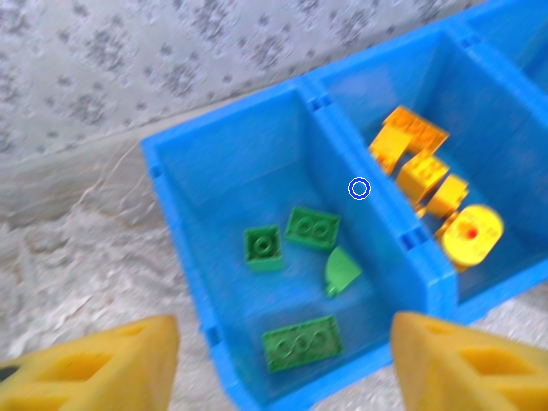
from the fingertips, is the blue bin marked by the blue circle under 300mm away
yes
